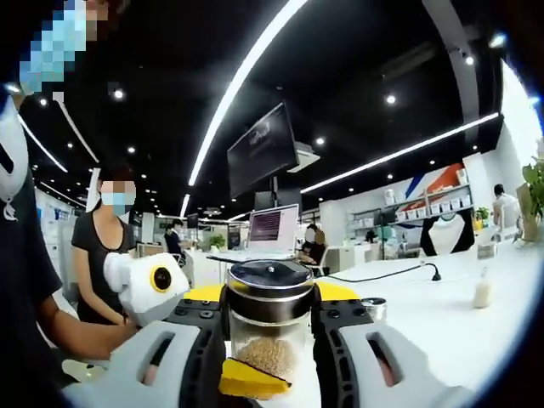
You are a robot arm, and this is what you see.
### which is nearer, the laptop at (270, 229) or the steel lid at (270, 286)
steel lid

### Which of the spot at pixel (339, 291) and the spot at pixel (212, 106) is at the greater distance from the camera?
spot at pixel (212, 106)

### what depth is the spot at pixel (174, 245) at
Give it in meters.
3.20

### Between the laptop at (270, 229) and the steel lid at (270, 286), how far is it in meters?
0.85

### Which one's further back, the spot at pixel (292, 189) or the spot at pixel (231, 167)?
spot at pixel (292, 189)

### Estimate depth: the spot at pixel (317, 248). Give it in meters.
2.57

